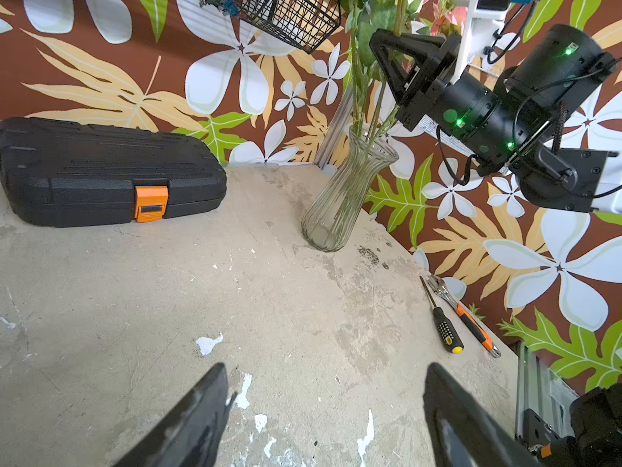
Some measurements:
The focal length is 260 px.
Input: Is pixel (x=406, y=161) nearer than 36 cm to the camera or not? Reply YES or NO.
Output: NO.
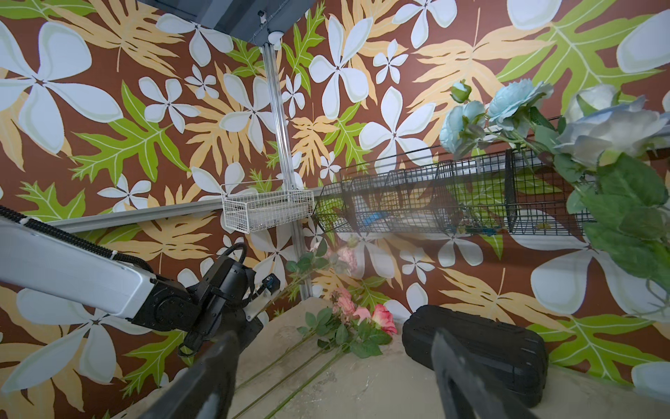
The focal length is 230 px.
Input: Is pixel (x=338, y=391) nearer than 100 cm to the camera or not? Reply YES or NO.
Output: YES.
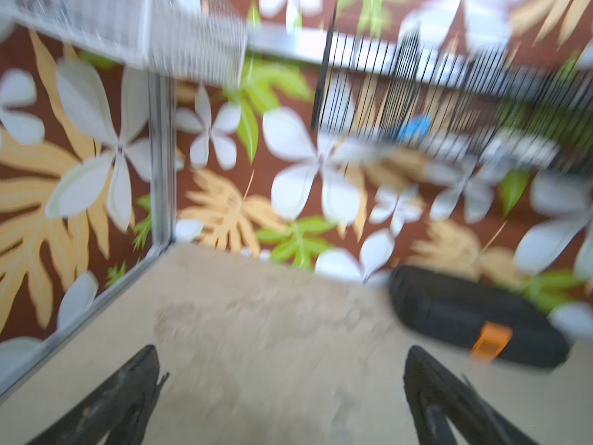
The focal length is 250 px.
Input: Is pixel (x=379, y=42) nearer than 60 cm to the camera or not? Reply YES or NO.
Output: YES.
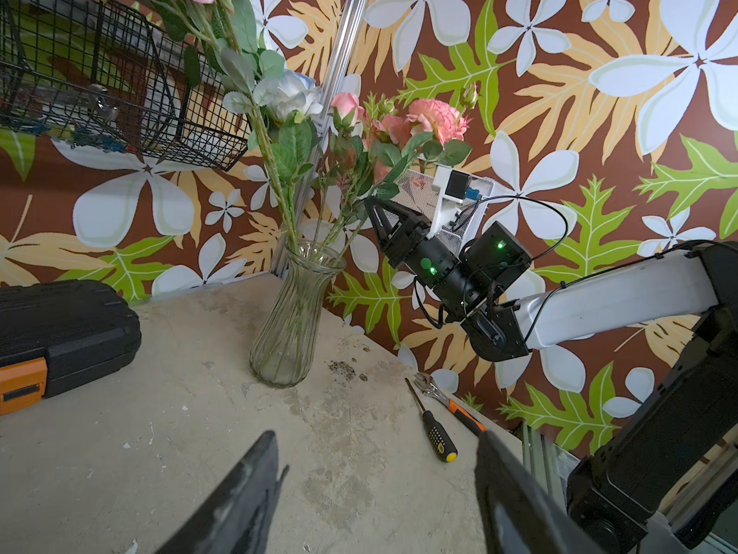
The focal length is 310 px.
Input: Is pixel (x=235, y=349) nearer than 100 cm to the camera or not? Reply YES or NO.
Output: YES.
